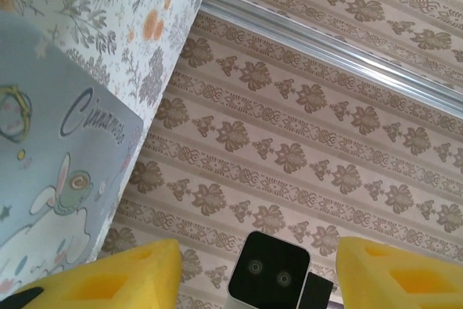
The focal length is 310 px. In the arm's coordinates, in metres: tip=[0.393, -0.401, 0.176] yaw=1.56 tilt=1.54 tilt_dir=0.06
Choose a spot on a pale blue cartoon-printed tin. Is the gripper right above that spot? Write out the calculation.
Pale blue cartoon-printed tin: pixel (70, 135)
Spot straight below the gripper: left of the picture
Error right in the picture ≈ -0.005 m (measured in the arm's xy plane; from this camera angle, the point appears right of the landing spot)
Error up in the picture ≈ -0.040 m
Picture right, in the arm's axes = (cos(yaw), sin(yaw)) = (cos(1.56), sin(1.56)) = (0.011, 1.000)
Picture up, in the arm's axes = (-sin(yaw), cos(yaw)) = (-1.000, 0.011)
Move = error right × picture right + error up × picture up = -0.005 × (0.011, 1.000) + (-0.040) × (-1.000, 0.011) = (0.040, -0.005) m
New position = tip + move = (0.393, -0.401) + (0.040, -0.005) = (0.433, -0.406) m
Distance to move = √(0.040² + (-0.005)²) = 0.040 m
Lined up (within 0.02 m)? 0.040 ≥ 0.02, so no
